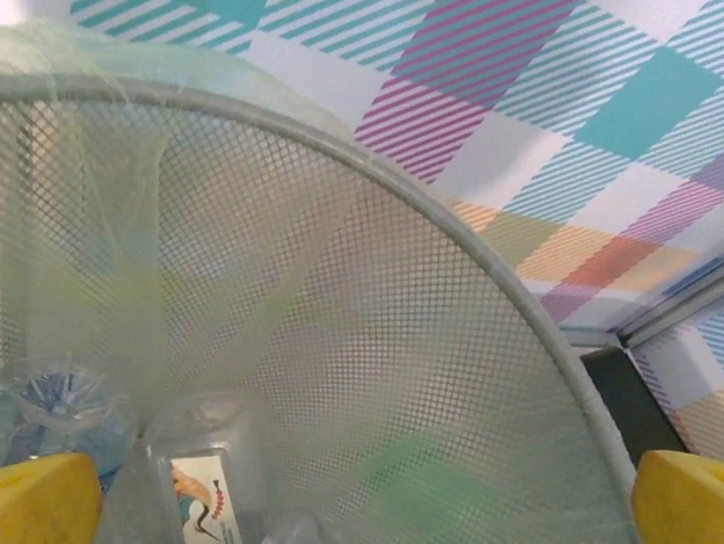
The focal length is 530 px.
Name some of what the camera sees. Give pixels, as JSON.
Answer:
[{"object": "picture label", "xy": [204, 494]}]

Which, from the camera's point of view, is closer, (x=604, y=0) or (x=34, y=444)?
(x=34, y=444)

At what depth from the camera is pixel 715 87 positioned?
413mm

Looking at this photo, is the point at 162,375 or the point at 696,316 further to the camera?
the point at 696,316

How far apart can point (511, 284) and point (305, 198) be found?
0.091m

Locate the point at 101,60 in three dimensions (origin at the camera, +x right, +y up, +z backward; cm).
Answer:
(-8.3, 6.7, -16.8)

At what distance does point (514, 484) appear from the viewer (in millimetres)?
205

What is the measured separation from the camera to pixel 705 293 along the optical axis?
28.23 inches

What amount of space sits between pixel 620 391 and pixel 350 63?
46.5 cm

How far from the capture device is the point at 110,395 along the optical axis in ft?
0.838

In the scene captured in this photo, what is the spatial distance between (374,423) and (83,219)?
15.5cm

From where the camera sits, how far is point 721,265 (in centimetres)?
69.7

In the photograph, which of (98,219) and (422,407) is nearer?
(98,219)

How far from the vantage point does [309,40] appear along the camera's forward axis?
30.1 cm

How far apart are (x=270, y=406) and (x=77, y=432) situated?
0.093 metres

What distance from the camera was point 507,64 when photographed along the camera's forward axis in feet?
1.142

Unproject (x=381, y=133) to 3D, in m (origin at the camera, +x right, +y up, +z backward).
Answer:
(0.014, 0.096, -0.372)

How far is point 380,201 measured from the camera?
21.9 cm
